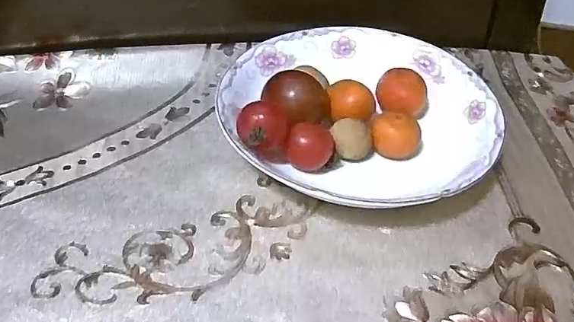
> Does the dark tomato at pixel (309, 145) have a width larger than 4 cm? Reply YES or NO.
NO
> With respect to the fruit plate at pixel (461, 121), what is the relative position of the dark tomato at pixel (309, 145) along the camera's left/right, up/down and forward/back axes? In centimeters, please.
left 10.8 cm, down 2.3 cm, back 2.9 cm
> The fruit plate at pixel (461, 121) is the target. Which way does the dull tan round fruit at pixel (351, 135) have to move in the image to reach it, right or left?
right
